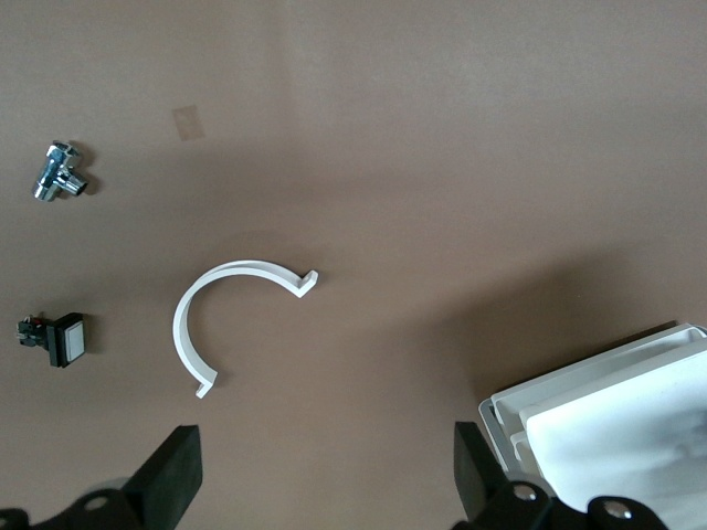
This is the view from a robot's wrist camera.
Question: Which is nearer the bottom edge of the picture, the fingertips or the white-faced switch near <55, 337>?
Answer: the fingertips

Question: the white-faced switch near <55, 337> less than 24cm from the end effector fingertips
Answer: no

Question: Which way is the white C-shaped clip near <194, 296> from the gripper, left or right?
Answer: left

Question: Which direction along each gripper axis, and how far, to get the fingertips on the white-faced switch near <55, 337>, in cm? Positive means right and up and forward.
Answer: -30.2, -3.2, 27.2

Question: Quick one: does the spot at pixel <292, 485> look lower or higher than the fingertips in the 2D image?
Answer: lower

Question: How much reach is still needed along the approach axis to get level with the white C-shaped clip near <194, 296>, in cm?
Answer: 30.2

